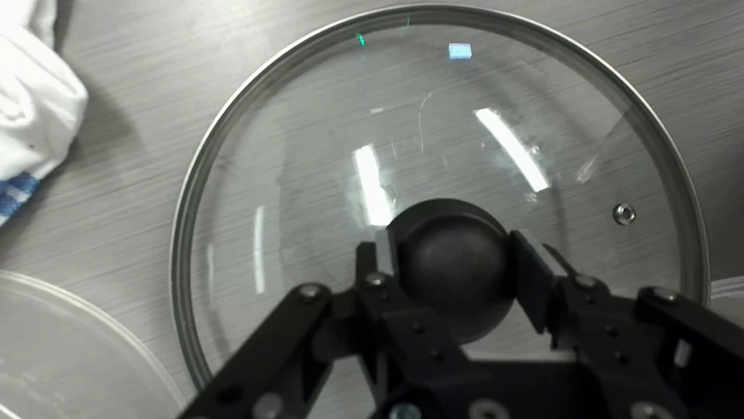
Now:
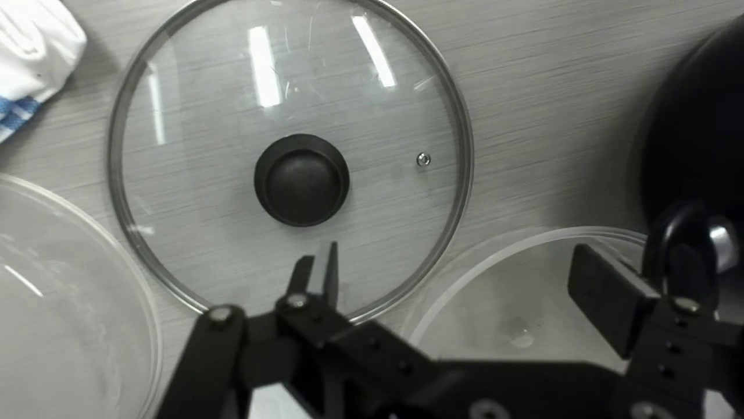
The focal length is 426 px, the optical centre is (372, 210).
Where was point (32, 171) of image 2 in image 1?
[33, 264]
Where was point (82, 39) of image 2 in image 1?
[83, 95]
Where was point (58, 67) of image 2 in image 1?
[57, 133]
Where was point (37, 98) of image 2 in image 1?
[35, 173]
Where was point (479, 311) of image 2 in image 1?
hidden
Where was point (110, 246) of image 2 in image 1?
[131, 348]
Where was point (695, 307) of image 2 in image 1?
on the gripper
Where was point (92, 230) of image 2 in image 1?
[108, 330]
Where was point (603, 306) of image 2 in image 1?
on the gripper
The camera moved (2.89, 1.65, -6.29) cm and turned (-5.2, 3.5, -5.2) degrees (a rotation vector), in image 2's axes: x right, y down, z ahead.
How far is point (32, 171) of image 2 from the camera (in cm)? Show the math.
Match in image 1: (33, 264)
Lens distortion: small
Corrected for the turn = (33, 264) rotated by (5.2, -3.5, 5.2) degrees = (-12, 193)
Parallax in x = -12 - 32 = -44 px
Pixels from centre = -12 - 372 = -384 px
Depth = (focal length * move right - pixels from centre * move ahead) / parallax = (426 * 2.89 - (-384) * (-6.29)) / (-44) = (1231.14 - 2415.36) / (-44) = -1184.22 / (-44) = 26.9 cm
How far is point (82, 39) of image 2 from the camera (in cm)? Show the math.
Match in image 1: (83, 95)
Lens distortion: small
Corrected for the turn = (83, 95) rotated by (5.2, -3.5, 5.2) degrees = (47, 17)
Parallax in x = 47 - 82 = -35 px
Pixels from centre = 47 - 372 = -325 px
Depth = (focal length * move right - pixels from centre * move ahead) / parallax = (426 * 2.89 - (-325) * (-6.29)) / (-35) = (1231.14 - 2044.25) / (-35) = -813.11 / (-35) = 23.2 cm
